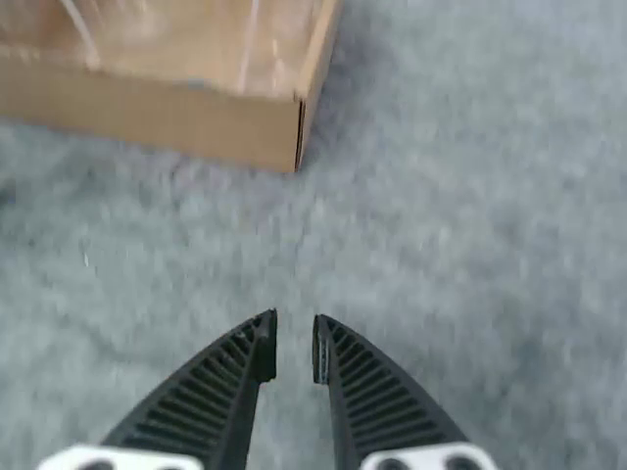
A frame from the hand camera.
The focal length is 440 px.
depth from camera for the surface at column 179, row 378
Use centimeters. Number only.
=> 9.7
Distance of the surface at column 443, row 38 from the lens, in centimeters? Number only.
=> 26.8
depth of the surface at column 564, row 224
Use centimeters. Number only.
=> 20.6
I want to know how far the surface at column 179, row 378 is from the surface at column 506, row 392. Use centimeters. Number only.
=> 12.5
How far back from the lens is the surface at column 268, row 286, in centimeters? Number only.
=> 17.9
The surface at column 506, row 392 and the surface at column 460, row 80: which is further from the camera?
=> surface at column 460, row 80
Tell me how far into the scene the surface at column 260, row 257 sits, measured from the camera. Use centimeters. Number only.
=> 18.4
